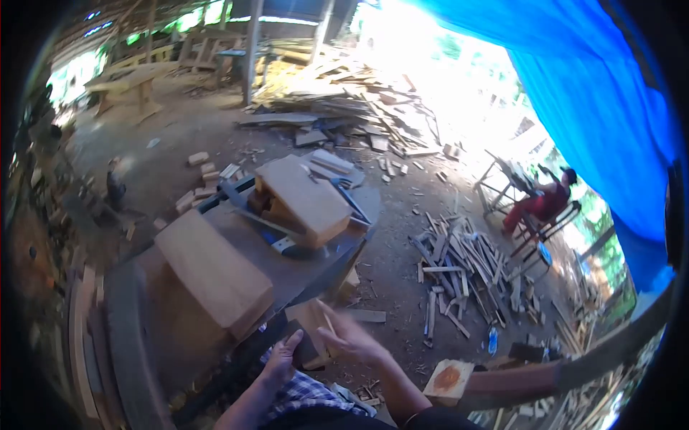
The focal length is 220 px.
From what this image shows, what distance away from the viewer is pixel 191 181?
54.93 inches

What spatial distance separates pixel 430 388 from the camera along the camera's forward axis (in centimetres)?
94.2

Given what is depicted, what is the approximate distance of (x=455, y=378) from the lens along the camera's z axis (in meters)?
0.875

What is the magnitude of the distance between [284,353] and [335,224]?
37.6 centimetres

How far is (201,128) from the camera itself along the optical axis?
1.927 metres

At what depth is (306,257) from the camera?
0.621 m

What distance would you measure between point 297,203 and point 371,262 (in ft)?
3.160

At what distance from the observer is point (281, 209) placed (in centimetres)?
63.5

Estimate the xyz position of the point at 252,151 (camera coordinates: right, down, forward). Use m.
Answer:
(-0.874, -0.611, 1.896)

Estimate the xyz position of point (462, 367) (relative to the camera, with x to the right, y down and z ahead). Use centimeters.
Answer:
(67.1, 86.1, 90.1)

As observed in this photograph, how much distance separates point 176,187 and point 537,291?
13.130 feet

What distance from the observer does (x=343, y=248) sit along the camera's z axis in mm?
686

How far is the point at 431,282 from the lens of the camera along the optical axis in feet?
4.920

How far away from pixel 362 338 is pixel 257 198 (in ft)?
1.786

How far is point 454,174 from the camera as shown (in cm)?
273.6

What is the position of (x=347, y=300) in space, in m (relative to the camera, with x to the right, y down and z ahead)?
(0.014, 0.476, 1.180)
